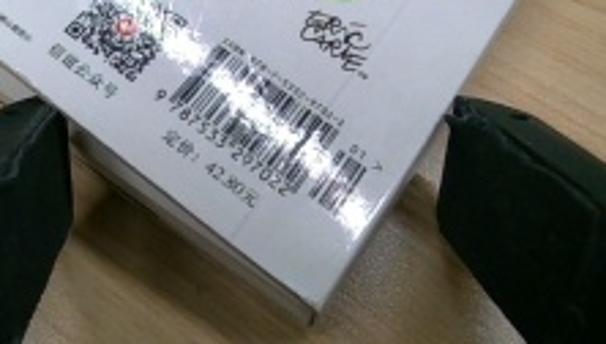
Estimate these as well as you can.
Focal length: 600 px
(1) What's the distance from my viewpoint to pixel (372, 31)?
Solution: 10.6 centimetres.
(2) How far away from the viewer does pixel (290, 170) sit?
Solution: 9.6 centimetres.
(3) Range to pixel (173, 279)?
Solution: 10.3 centimetres.
